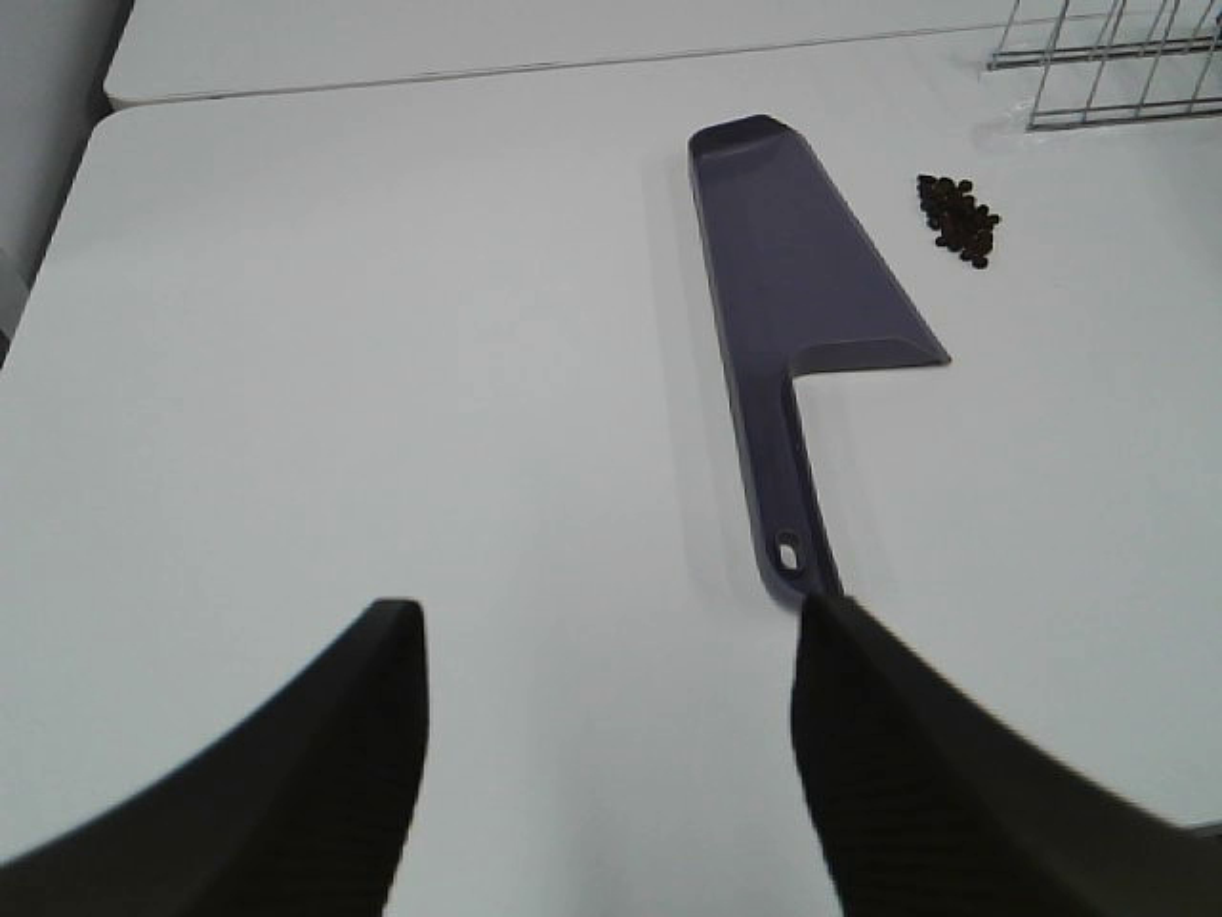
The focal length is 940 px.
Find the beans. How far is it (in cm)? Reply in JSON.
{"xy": [963, 216], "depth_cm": 54.3}
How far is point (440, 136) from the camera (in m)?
0.622
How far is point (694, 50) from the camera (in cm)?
66.8
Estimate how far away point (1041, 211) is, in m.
0.559
